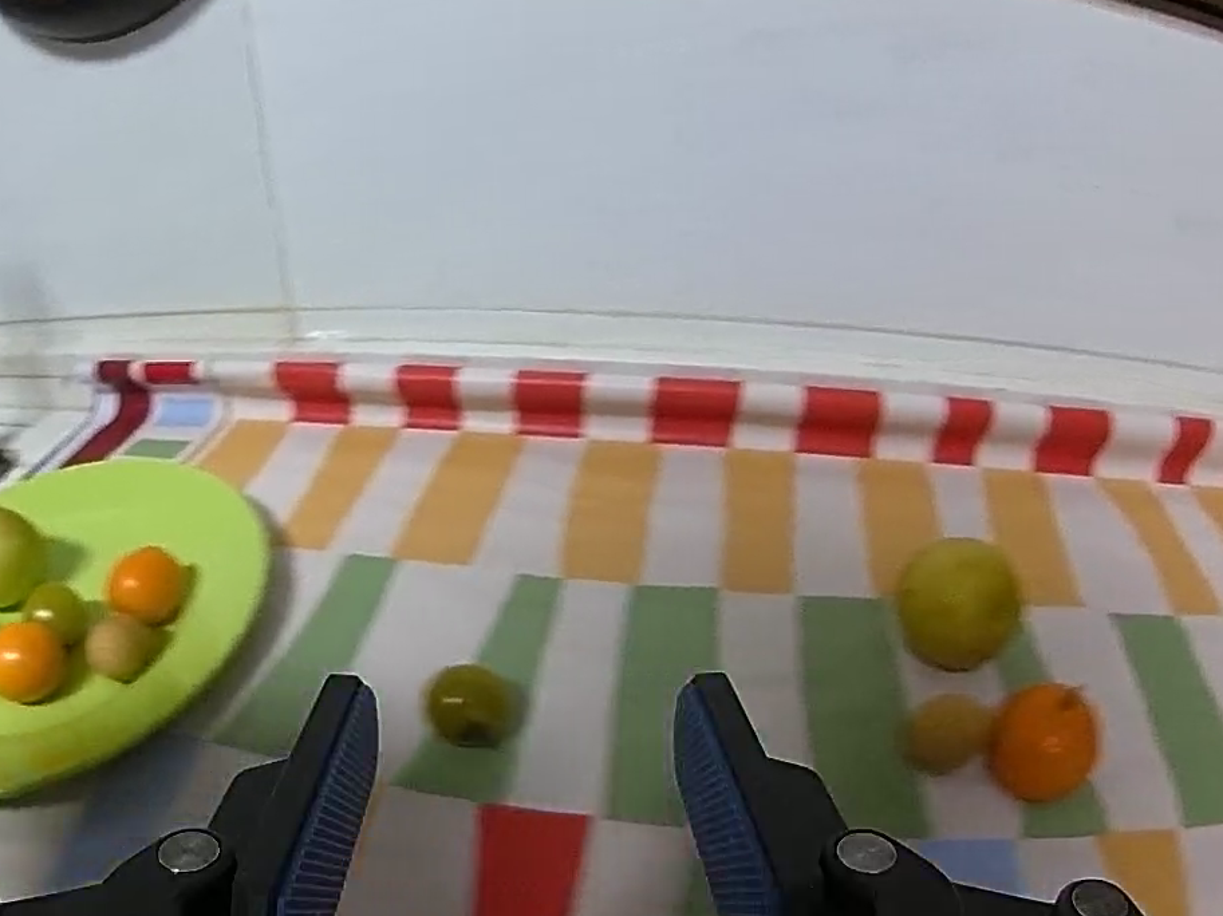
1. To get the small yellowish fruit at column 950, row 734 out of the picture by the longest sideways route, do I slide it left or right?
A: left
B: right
A
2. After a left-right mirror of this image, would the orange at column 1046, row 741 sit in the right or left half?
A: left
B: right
A
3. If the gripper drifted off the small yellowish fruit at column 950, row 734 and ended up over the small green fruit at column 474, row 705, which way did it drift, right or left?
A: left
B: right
A
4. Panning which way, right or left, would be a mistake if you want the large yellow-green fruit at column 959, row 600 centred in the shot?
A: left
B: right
A
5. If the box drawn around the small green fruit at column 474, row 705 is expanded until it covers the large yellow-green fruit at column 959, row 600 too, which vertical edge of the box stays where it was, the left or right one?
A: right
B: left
B
